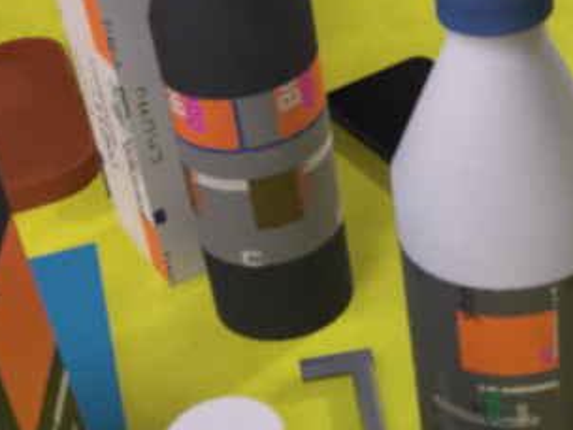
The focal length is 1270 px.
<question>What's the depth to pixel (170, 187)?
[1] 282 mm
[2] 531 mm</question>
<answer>[2]</answer>
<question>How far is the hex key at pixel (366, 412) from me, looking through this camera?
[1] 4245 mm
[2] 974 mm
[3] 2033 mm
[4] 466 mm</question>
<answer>[4]</answer>
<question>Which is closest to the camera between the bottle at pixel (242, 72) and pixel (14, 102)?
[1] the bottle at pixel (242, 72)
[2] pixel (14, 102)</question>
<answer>[1]</answer>
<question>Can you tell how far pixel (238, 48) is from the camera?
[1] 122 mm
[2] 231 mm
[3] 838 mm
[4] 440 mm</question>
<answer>[4]</answer>
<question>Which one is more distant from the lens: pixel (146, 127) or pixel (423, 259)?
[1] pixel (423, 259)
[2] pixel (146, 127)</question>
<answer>[2]</answer>
